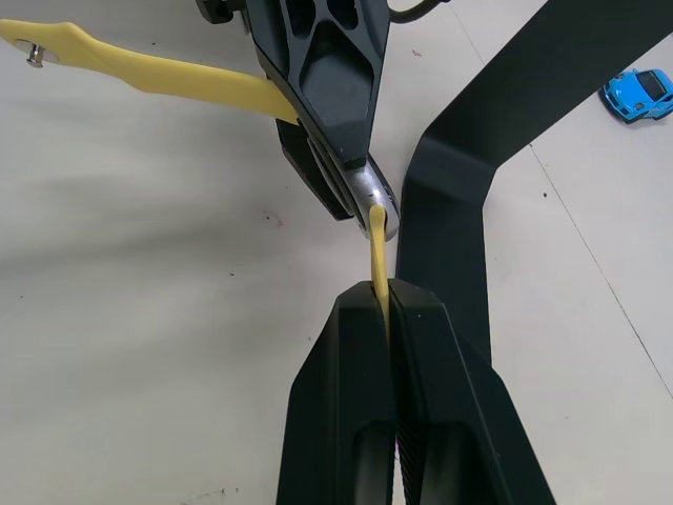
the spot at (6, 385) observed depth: 12.9 cm
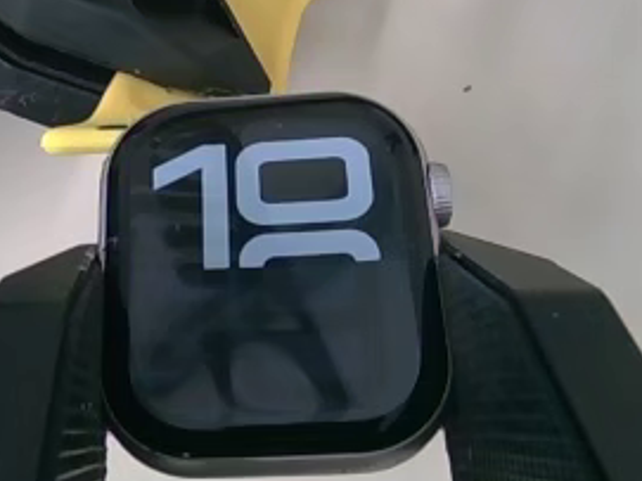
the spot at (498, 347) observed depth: 8.3 cm
